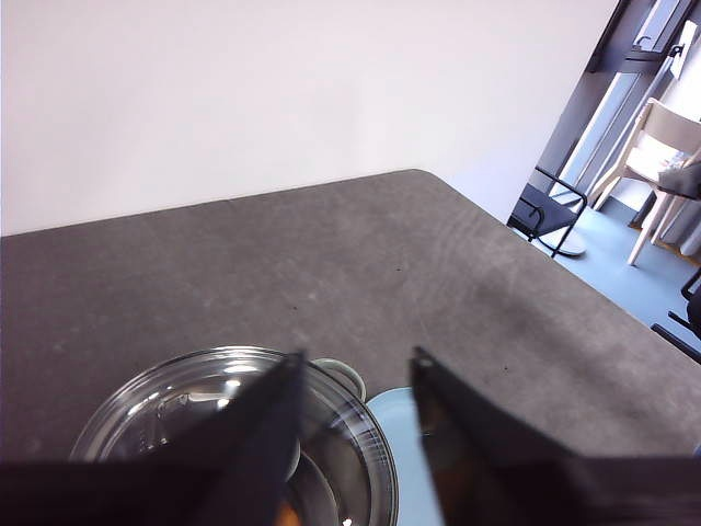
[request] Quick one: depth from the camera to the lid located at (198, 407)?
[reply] 0.429m
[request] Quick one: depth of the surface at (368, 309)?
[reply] 0.774m
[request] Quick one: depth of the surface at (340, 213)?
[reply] 0.984m
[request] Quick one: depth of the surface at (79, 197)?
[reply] 0.739m
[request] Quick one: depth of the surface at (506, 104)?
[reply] 1.341m
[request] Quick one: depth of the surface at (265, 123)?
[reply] 0.874m
